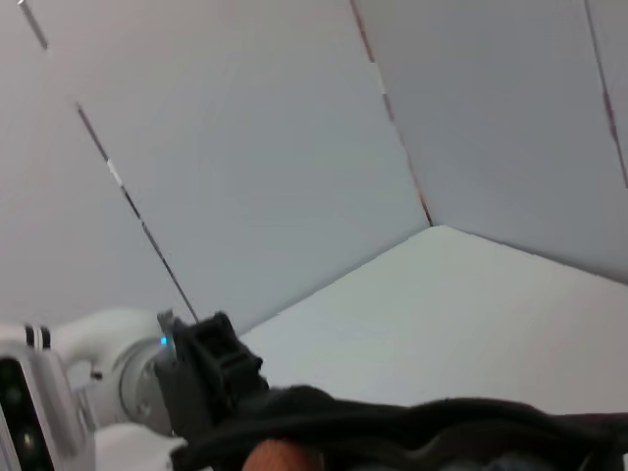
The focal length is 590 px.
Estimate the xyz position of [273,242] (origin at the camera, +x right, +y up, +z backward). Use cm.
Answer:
(-7.1, -0.9, -88.9)

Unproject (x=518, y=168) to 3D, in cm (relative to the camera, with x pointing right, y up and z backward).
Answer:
(23.6, 8.2, -71.2)

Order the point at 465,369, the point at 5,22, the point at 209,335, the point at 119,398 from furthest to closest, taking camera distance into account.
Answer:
1. the point at 5,22
2. the point at 465,369
3. the point at 119,398
4. the point at 209,335

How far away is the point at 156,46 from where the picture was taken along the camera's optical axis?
770mm

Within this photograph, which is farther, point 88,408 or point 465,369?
point 465,369

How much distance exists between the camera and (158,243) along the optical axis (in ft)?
2.712

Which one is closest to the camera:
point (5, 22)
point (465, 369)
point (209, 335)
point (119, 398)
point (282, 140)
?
point (209, 335)

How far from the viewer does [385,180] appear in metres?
0.934

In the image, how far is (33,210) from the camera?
2.492ft

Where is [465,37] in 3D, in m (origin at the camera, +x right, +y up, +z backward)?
(0.165, 0.227, -0.681)

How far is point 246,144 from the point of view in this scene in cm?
84.1

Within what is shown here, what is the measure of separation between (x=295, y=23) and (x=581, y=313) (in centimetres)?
52.6

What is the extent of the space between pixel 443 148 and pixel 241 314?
0.382 m

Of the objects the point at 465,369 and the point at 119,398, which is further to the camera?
the point at 465,369

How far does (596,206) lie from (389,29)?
0.363 m

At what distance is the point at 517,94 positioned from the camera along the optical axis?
2.138 feet

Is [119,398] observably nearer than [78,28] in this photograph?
Yes

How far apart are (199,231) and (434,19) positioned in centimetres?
41.8

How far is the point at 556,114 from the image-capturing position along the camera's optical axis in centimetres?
61.6

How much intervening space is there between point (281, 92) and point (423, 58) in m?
0.203

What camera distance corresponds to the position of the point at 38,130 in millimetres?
742

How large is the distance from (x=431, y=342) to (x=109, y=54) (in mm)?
530

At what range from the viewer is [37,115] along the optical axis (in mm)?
738
